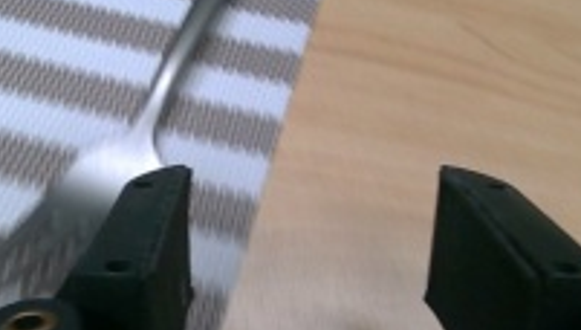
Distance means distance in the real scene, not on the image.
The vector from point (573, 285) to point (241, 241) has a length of 0.073 m.
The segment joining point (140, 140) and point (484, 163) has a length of 0.079 m.
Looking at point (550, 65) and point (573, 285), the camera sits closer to point (573, 285).
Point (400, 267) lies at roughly 0.130 m from the camera.
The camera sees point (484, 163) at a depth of 0.149 m.
